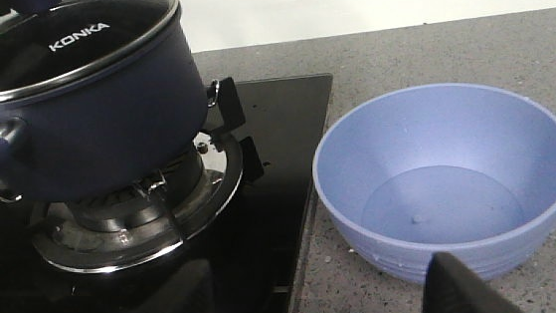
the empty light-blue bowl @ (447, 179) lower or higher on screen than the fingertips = higher
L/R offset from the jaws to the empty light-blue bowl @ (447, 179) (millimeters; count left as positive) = -96
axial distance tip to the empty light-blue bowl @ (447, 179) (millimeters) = 234
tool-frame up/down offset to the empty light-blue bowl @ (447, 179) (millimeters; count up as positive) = -72
